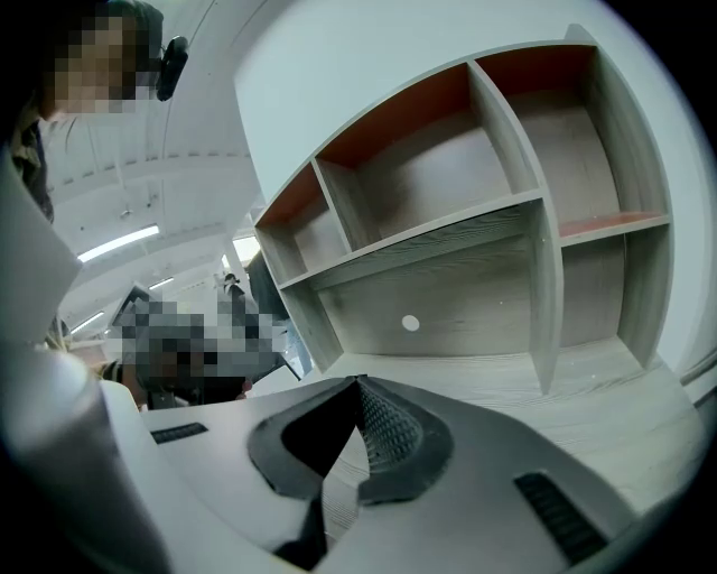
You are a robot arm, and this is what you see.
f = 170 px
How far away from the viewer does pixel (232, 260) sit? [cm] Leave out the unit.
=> 338.8
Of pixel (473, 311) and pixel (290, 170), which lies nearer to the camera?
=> pixel (473, 311)
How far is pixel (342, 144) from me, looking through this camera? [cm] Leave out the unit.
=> 25.6
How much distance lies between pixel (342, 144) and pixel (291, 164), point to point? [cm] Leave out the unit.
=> 29.8
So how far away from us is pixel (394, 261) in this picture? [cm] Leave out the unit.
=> 39.3
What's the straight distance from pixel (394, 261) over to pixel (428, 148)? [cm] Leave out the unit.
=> 26.0
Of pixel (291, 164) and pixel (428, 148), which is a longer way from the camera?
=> pixel (291, 164)
